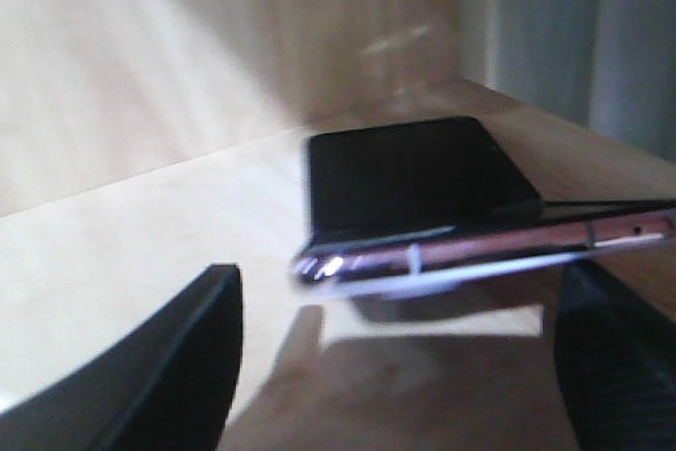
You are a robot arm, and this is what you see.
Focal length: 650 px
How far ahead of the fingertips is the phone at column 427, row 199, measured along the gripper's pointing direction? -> About 4.6 inches.
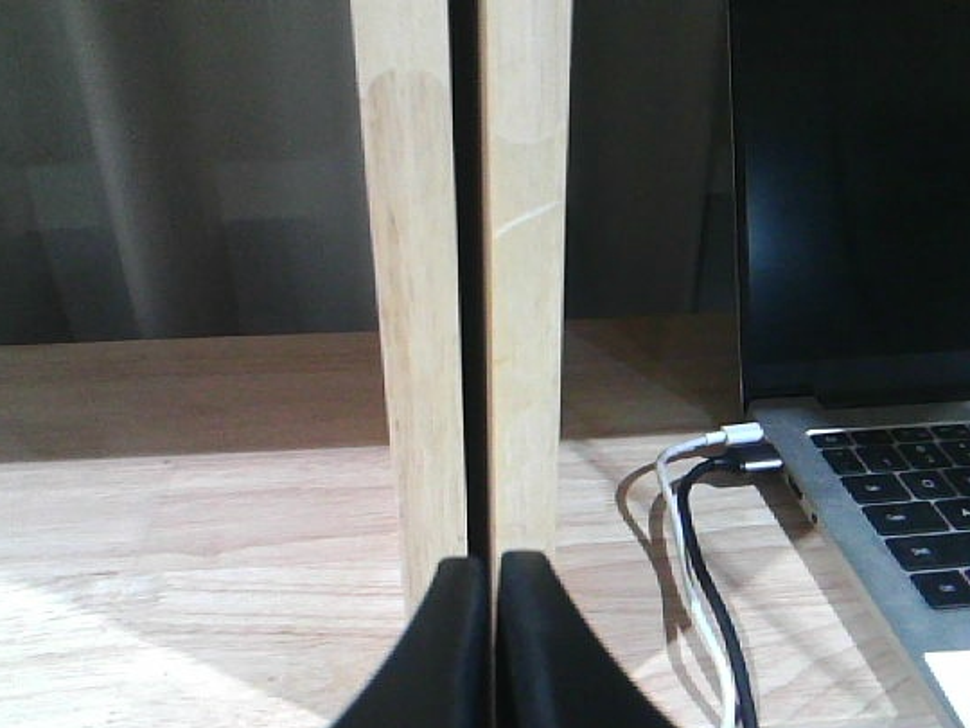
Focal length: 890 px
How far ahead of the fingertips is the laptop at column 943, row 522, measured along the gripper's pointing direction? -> About 7.9 inches.
